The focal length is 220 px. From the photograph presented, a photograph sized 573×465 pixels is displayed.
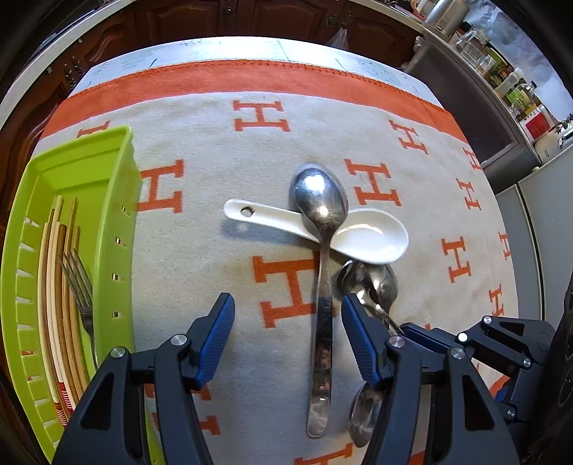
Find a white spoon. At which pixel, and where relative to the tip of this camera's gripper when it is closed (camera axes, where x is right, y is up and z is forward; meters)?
(369, 239), offset (0.059, 0.037, 0.017)

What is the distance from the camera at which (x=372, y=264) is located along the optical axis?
141mm

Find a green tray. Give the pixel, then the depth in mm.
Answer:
(122, 221), 102 mm

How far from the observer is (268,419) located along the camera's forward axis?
107mm

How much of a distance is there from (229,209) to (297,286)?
62 millimetres

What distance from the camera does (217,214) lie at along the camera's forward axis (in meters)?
0.138

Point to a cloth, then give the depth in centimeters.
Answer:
(222,150), 15.3 centimeters

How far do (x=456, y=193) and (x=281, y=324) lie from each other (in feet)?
0.817

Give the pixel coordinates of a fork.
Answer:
[81, 286]

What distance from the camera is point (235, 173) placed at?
0.149 metres

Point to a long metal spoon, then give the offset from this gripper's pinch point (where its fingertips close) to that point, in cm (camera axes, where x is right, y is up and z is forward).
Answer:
[324,288], offset (2.5, 0.6, 0.4)

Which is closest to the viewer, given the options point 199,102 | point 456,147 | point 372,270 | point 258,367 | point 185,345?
point 185,345

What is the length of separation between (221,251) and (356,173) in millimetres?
124

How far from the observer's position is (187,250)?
5.04 inches

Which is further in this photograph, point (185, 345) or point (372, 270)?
point (372, 270)

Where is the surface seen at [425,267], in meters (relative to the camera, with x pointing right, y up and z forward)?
(0.120, -0.022, 0.161)

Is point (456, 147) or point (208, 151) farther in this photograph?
point (456, 147)

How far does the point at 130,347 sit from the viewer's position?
0.096 metres

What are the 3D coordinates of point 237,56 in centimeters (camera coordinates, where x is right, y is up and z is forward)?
(-6.1, 24.0, 20.3)

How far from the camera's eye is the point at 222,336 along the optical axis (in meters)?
0.094

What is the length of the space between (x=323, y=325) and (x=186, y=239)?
10.1 centimetres

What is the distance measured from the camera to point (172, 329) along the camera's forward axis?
0.370 feet
